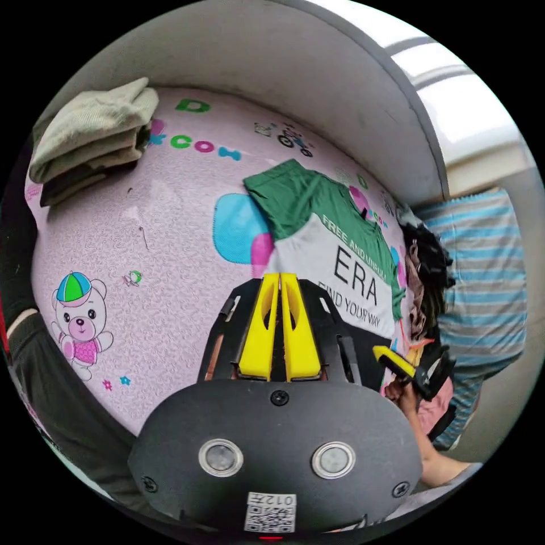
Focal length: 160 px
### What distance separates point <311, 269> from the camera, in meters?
It's about 0.37 m away.

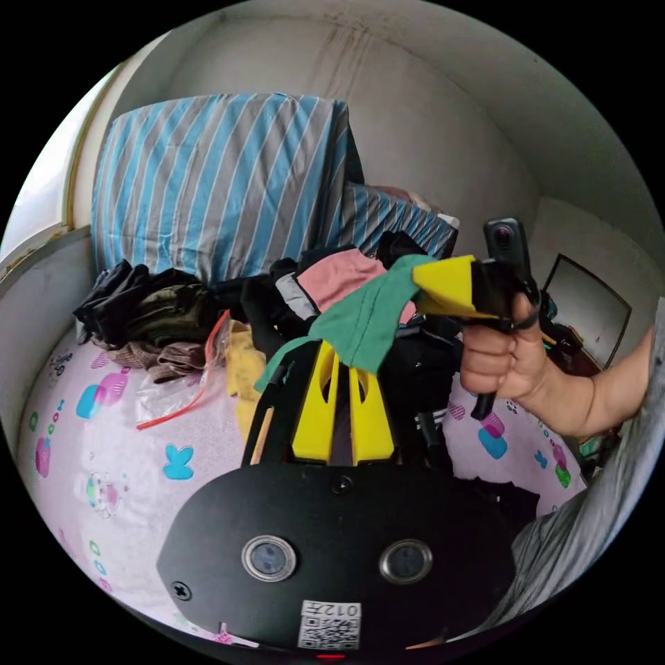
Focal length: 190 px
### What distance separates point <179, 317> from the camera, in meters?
It's about 0.56 m away.

